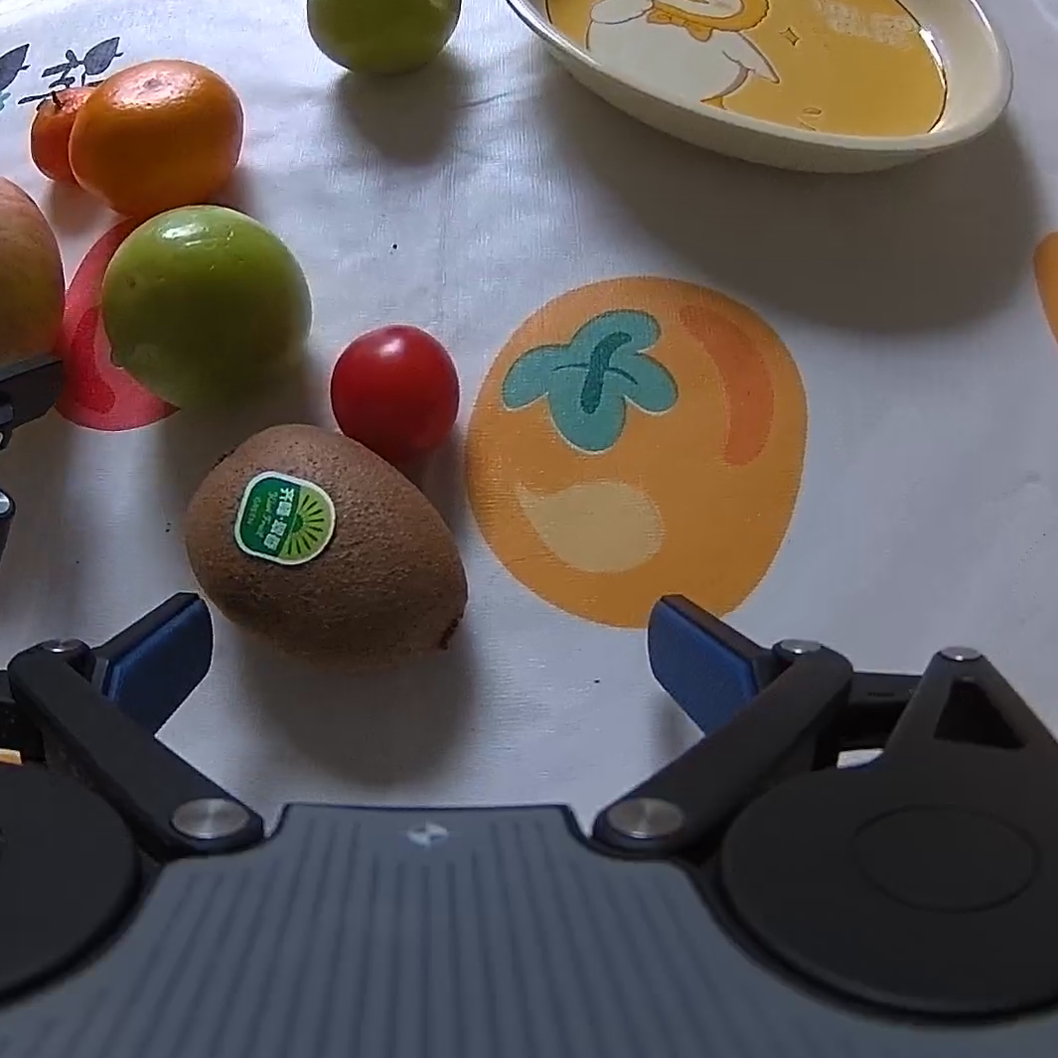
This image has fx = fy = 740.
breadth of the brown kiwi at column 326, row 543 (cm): 6.3
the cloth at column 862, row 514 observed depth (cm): 16.6
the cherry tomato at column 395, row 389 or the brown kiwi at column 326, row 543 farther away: cherry tomato
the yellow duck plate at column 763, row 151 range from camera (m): 0.189
